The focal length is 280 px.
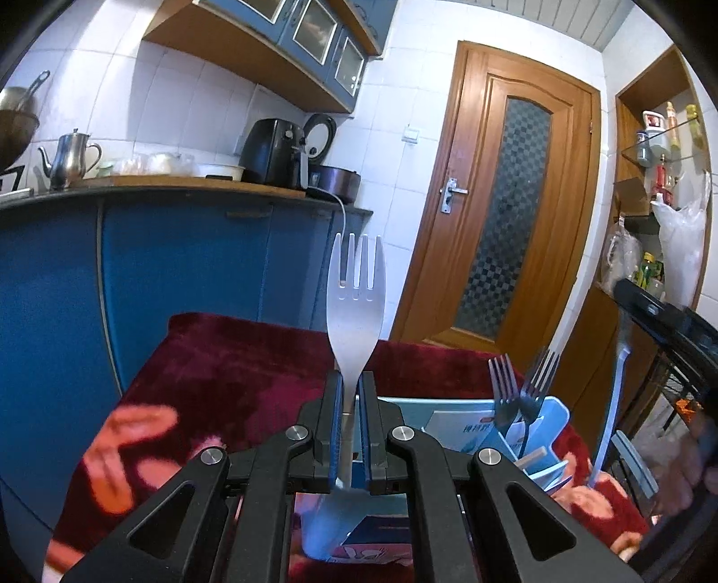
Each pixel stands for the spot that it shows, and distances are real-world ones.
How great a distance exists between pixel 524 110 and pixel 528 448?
1.518 metres

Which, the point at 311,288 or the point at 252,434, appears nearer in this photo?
the point at 252,434

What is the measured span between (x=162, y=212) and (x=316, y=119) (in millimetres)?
1027

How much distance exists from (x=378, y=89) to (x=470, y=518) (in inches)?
65.38

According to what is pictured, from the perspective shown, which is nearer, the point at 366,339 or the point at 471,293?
the point at 366,339

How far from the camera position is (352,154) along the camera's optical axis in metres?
1.316

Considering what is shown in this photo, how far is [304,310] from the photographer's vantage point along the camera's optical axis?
109.7 cm

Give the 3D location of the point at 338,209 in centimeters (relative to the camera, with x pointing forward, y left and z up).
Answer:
(103.2, 5.6, 38.0)

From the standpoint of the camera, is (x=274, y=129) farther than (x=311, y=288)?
No

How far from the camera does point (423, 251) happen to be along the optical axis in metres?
1.319

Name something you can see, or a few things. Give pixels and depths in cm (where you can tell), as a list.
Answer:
- large silver fork (356,296): 13.0 cm
- light blue utensil holder (554,415): 17.0 cm
- air fryer (278,153): 86.6 cm
- kettle (70,159)
- dark red patterned cloth (234,368): 29.6 cm
- wooden door (507,202): 111.4 cm

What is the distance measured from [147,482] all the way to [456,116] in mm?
1571

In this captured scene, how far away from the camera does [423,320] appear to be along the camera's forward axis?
1404mm

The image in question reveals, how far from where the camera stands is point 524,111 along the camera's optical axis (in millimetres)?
928

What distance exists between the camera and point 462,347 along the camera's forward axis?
4.489 ft

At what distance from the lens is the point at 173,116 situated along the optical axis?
25.70 inches

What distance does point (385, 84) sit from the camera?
1.138 metres

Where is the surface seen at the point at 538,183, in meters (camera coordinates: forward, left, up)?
(1.029, -0.904, 0.601)
